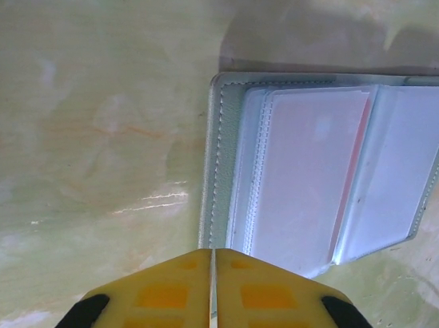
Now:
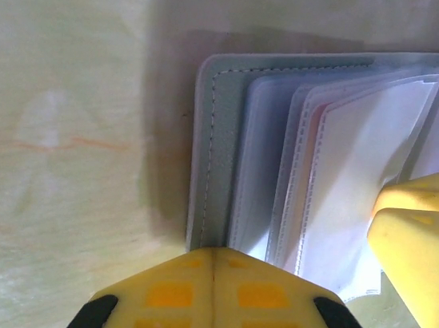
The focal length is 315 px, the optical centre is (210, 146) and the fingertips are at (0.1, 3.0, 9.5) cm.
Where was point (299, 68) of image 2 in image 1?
[279, 82]
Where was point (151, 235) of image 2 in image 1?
[173, 203]
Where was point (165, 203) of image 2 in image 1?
[185, 179]
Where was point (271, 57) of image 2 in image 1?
[260, 75]
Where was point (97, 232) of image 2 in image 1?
[136, 197]
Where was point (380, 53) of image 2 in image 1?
[340, 74]
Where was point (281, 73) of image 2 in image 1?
[266, 85]
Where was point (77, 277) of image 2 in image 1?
[119, 230]
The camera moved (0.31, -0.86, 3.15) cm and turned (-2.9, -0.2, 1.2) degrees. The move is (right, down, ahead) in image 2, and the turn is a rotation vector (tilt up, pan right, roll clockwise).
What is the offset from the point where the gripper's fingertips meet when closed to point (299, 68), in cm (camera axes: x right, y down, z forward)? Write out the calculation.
Same point in image 1: (279, 82)
Lens distortion: small, but the shift is too small to rely on once the turn is undone
Estimated depth ≈ 8.3 cm
Right of the camera = (x - centre x) · depth / focal length = (299 - 210) · 8.3 / 315 = 2.3 cm
Down from the camera = (y - centre y) · depth / focal length = (68 - 146) · 8.3 / 315 = -2.1 cm
From the fingertips = (right, down, depth) - fingertips = (2.3, -2.1, 8.3) - (0.1, 3.0, 9.5) = (2.2, -5.1, -1.2) cm
Would closing now pinch that exact spot? no
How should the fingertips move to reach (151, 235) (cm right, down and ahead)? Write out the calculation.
Same point in image 1: (173, 203)
Lens distortion: small
Without the rotation = (173, 203) rotated by (2.9, 0.2, -1.2) degrees = (175, 187)
Shift in y = 187 - 235 = -48 px
Pixels from centre = 187 - 146 = 41 px
Depth = (focal length · move down - pixels from centre · move ahead) / shift = (315 · (-0.86) - 41 · 3.15) / (-48) = (-270.9 - 129.15) / (-48) = -400.05 / (-48) = 8.3 cm
Right of the camera = (x - centre x) · depth / focal length = (151 - 210) · 8.3 / 315 = -1.6 cm
Down from the camera = (y - centre y) · depth / focal length = (235 - 146) · 8.3 / 315 = 2.3 cm
From the fingertips = (right, down, depth) - fingertips = (-1.6, 2.3, 8.3) - (0.1, 3.0, 9.5) = (-1.7, -0.7, -1.2) cm
Would closing now pinch that exact spot? maybe
